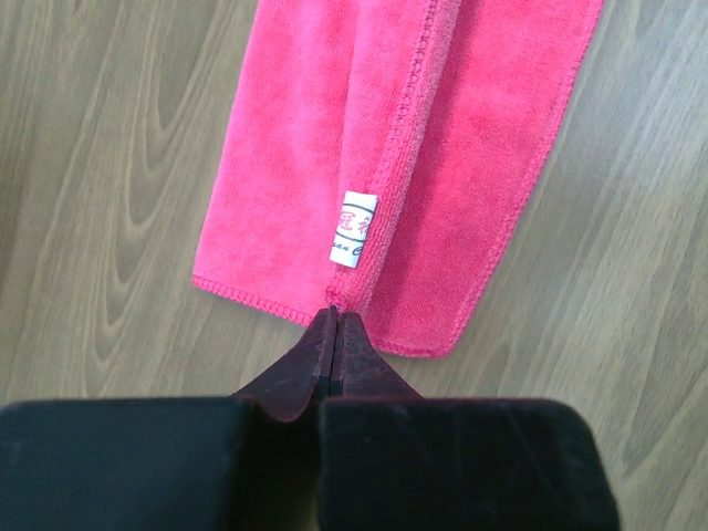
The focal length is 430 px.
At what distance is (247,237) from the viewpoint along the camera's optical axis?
22.3 centimetres

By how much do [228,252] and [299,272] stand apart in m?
0.04

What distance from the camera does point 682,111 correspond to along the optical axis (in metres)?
0.18

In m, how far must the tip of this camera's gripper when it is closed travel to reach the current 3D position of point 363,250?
0.03

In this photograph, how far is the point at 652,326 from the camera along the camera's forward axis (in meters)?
0.19

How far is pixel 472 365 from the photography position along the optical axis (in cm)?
21.1

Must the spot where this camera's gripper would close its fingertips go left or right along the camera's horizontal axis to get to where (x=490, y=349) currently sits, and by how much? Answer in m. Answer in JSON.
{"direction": "right", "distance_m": 0.070}

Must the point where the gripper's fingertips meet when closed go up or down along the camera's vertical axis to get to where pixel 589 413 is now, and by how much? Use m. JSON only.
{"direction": "down", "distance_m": 0.050}

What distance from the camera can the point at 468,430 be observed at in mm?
32

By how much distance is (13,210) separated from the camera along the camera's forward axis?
266mm

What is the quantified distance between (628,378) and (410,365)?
100 millimetres

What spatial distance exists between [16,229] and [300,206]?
19.2 centimetres

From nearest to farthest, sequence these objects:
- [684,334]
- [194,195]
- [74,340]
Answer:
1. [684,334]
2. [194,195]
3. [74,340]

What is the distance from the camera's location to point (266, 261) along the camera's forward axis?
222 mm

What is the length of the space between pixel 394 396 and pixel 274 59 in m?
0.19

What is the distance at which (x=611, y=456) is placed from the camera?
0.655 ft

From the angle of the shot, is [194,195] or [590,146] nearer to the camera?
[590,146]

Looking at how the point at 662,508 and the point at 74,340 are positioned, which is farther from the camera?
the point at 74,340

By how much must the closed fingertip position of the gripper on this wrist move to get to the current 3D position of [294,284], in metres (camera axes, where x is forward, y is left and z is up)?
(0.068, 0.025, 0.010)

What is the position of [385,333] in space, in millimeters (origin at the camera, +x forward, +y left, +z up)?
(211, -14, -30)

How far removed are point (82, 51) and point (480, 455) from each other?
30.7 cm

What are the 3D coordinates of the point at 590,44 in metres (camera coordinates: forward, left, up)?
(0.189, -0.103, 0.100)

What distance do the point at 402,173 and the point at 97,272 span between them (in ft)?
0.66

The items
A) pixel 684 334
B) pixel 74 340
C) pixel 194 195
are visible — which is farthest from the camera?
pixel 74 340

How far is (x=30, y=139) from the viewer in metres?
0.26

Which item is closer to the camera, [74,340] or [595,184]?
[595,184]

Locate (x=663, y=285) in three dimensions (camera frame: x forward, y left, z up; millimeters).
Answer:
(190, -136, -6)
